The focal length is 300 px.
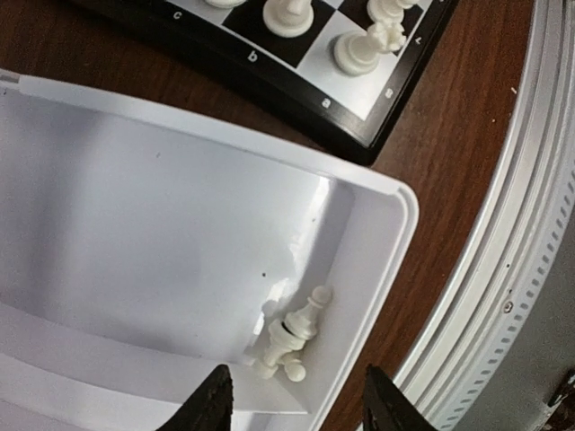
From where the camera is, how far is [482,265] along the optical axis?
171mm

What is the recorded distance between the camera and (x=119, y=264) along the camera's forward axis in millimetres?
111

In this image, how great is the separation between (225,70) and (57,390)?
0.596 feet

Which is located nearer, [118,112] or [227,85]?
[118,112]

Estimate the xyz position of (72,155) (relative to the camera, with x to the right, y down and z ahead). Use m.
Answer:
(-0.088, -0.027, 0.095)

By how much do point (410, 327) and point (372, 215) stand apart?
0.093 metres

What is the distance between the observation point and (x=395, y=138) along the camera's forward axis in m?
0.133

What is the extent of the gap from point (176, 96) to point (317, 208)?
0.074 m

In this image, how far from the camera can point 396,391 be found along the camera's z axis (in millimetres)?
73

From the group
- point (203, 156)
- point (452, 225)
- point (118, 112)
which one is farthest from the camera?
point (452, 225)

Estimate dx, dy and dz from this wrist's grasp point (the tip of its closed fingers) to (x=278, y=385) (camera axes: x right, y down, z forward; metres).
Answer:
(-0.009, 0.025, 0.040)

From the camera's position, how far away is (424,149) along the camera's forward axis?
0.139 metres

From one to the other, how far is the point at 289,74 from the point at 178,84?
0.044 metres

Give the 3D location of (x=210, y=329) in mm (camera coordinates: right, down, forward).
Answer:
(-39, 48, 129)

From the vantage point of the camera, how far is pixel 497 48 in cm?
13.7

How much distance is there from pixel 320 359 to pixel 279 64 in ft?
0.391

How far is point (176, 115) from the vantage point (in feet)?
0.229

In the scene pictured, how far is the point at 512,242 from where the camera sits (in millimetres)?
176

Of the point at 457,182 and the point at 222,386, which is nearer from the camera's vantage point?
the point at 222,386

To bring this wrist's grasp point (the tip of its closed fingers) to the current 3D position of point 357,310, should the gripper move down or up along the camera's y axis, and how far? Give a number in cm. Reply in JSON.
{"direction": "up", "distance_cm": 2.0}

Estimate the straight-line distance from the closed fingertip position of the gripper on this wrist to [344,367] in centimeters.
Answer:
2.5

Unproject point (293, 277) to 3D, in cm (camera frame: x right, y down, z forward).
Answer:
(-0.1, 2.4, 13.2)

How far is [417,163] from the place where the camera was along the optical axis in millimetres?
140

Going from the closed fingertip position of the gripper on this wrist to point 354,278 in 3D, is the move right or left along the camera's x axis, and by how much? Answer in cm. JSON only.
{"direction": "right", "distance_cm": 2.2}

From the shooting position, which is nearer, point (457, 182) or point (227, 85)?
point (227, 85)

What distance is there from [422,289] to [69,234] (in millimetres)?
180

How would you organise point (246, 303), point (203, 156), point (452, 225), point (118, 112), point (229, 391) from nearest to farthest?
point (118, 112), point (229, 391), point (203, 156), point (246, 303), point (452, 225)
